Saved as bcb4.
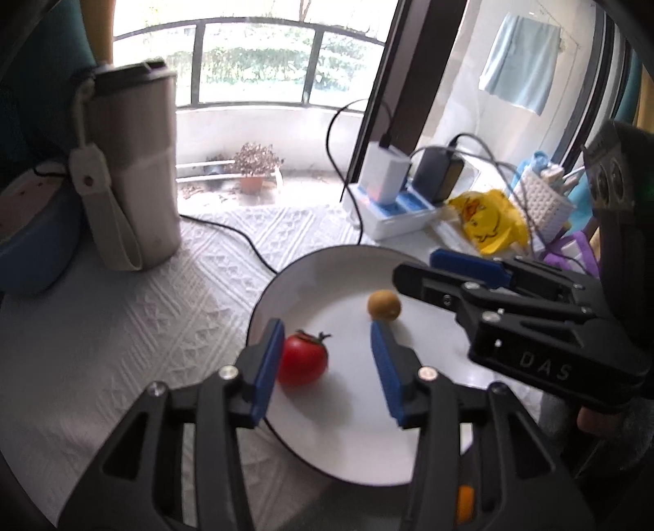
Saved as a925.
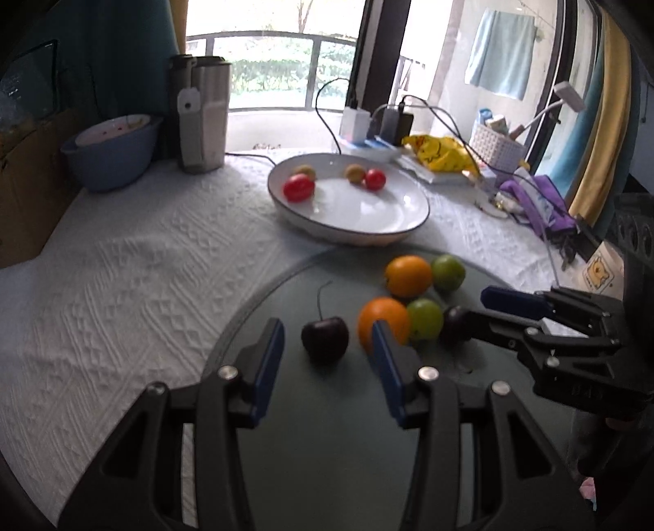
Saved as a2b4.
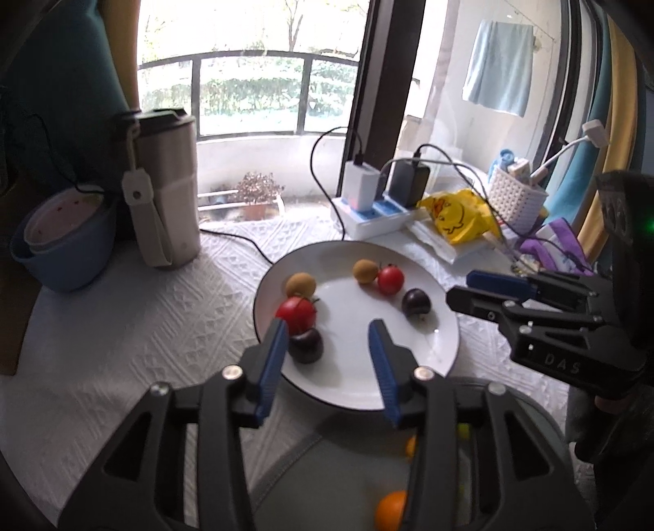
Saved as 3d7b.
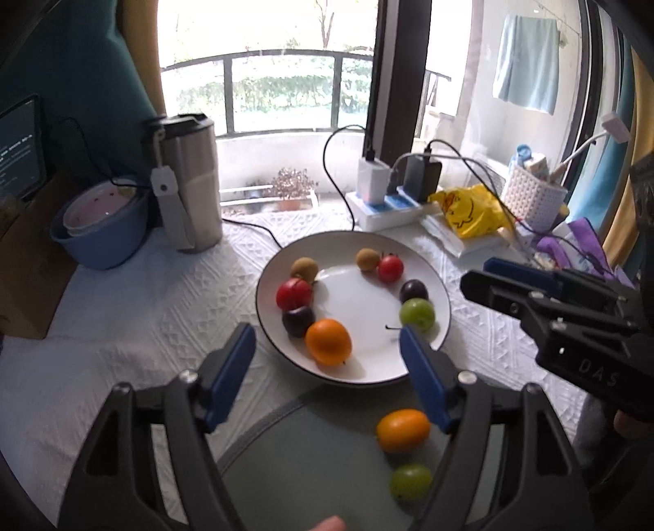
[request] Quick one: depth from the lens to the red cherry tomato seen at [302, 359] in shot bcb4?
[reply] Approx. 13.2cm.
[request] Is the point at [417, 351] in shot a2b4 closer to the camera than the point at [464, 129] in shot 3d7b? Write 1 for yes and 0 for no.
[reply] 1
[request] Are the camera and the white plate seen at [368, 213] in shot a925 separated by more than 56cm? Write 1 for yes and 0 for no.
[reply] 0
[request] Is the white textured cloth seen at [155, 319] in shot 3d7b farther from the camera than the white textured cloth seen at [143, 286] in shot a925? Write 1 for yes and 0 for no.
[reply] 1
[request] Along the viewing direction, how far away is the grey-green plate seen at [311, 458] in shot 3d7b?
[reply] Approx. 13.6cm.
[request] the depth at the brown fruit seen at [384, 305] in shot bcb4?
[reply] Approx. 17.4cm.
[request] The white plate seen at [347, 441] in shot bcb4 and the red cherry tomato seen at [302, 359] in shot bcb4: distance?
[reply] Approx. 6.0cm.
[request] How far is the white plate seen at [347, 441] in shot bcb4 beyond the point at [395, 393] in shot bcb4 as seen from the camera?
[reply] Approx. 4.8cm.
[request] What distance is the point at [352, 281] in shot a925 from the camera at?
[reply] Approx. 19.8cm.
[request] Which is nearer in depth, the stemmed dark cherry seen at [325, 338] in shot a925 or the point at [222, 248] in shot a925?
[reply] The stemmed dark cherry seen at [325, 338] in shot a925.
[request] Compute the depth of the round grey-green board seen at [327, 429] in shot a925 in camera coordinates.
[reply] Approx. 11.6cm.
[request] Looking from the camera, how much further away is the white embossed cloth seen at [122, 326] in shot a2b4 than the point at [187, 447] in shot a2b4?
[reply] Approx. 5.5cm.
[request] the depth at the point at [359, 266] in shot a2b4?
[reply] Approx. 24.7cm.
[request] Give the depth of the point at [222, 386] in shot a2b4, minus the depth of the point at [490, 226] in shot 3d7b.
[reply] -22.4cm.
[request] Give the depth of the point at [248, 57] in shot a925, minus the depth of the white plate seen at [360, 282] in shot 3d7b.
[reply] 99.3cm.
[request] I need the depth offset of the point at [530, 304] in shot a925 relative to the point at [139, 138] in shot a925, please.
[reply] Approx. -8.1cm.
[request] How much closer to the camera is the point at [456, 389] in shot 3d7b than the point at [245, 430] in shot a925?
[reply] 4.0cm.
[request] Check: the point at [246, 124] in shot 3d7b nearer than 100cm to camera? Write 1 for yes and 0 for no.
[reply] 0
